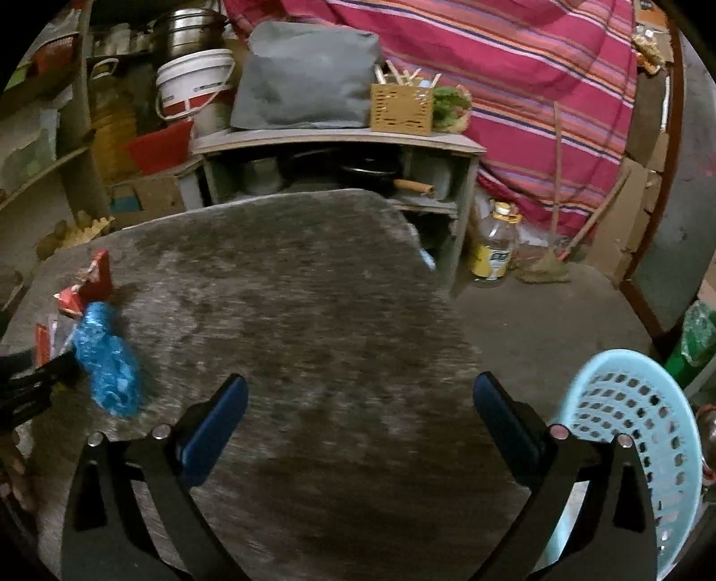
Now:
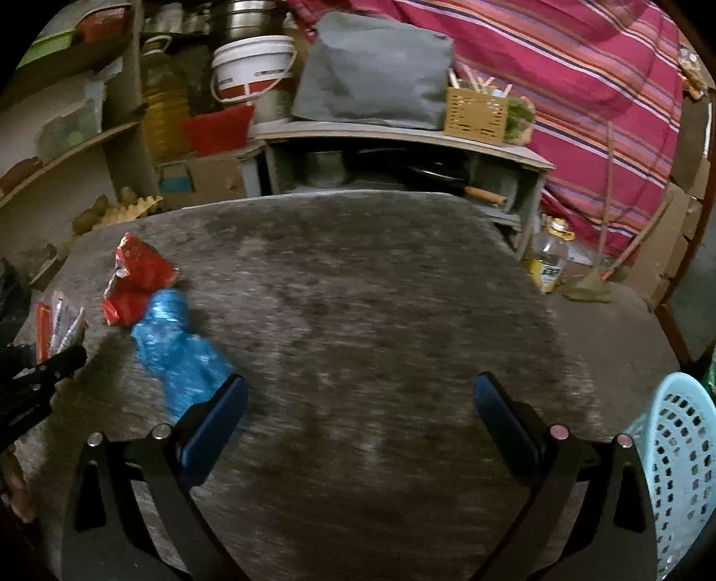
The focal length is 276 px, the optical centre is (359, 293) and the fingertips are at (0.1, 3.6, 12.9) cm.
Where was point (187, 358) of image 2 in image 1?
[107, 354]
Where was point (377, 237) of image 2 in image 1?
[271, 239]
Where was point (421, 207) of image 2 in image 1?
[319, 205]
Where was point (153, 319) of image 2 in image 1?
[85, 325]
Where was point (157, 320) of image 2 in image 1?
[88, 325]
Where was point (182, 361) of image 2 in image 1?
[103, 356]
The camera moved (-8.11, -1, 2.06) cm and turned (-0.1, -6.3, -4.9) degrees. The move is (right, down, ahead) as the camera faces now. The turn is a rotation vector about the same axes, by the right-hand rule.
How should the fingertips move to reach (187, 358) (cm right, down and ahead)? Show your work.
Same point in image 1: (107, 354)
Lens distortion: too large to triangulate
Depth by eye: about 14.8 cm
Right of the camera: about -11.0 cm
Down from the camera: about 4.1 cm
Offset = (right, down, depth) - fingertips = (-11.0, 4.1, 14.8) - (0.1, 3.6, 12.9) = (-11.1, 0.5, 1.9) cm
Is that point where the fingertips would close? no
